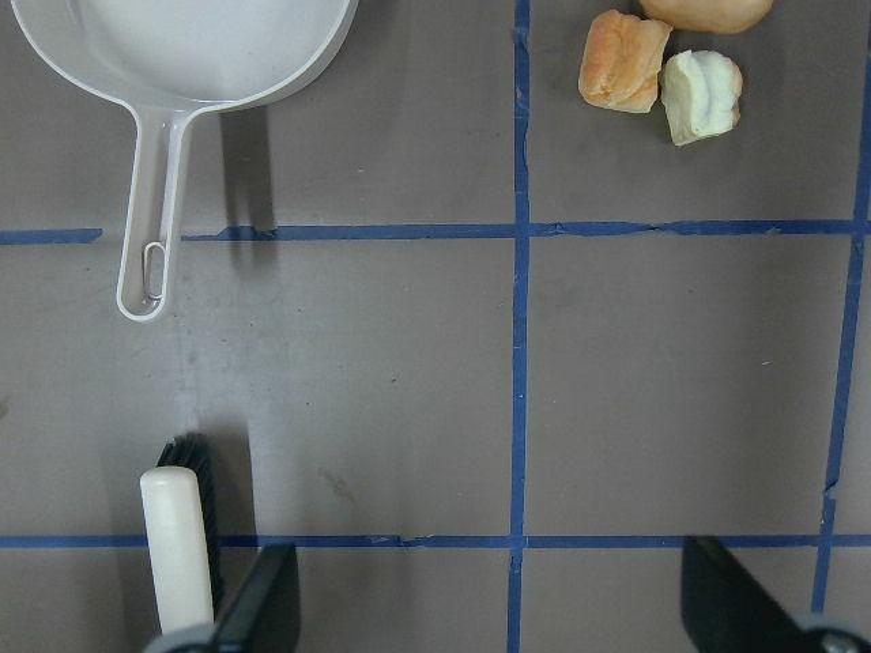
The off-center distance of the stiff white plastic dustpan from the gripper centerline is 19.5 cm to the left.
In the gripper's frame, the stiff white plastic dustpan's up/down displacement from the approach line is 20.9 cm up.
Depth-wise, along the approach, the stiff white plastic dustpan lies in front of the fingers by 29.8 cm.
